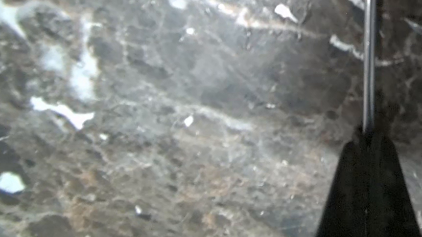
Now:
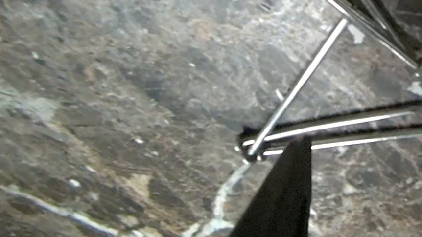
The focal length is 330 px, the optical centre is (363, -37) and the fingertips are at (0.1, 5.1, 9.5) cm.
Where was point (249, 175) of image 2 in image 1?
out of view
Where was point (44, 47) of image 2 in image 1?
[151, 199]
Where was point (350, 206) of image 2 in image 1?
out of view
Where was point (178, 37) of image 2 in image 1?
[326, 164]
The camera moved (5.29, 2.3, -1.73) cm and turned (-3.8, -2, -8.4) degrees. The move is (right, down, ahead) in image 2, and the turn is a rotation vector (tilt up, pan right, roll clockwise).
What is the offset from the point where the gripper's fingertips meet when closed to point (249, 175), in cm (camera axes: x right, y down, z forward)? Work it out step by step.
Match in image 1: out of view, so can't triangulate
Depth ≈ 14.2 cm
Right of the camera ≈ -4.9 cm
Down from the camera ≈ 8.5 cm
From the fingertips = (right, down, depth) - fingertips = (-4.9, 8.5, 14.2) - (0.1, 5.1, 9.5) = (-5.0, 3.4, 4.7) cm
Is that point where the fingertips would close? no
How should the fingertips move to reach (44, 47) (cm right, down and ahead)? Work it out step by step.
Match in image 1: (151, 199)
Lens distortion: small
Corrected for the turn = (151, 199) rotated by (3.8, 2, 8.4) degrees = (146, 133)
Shift in x = 146 - 44 = 102 px
Pixels from centre = 146 - 363 = -217 px
Depth = (focal length * move right - pixels from centre * move ahead) / shift = (330 * 5.29 - (-217) * (-1.73)) / 102 = (1745.7 - 375.41) / 102 = 1370.29 / 102 = 13.4 cm
Right of the camera ≈ -13.0 cm
Down from the camera ≈ 3.2 cm
From the fingertips = (right, down, depth) - fingertips = (-13.0, 3.2, 13.4) - (0.1, 5.1, 9.5) = (-13.1, -1.9, 3.9) cm
Is that point where the fingertips would close? no
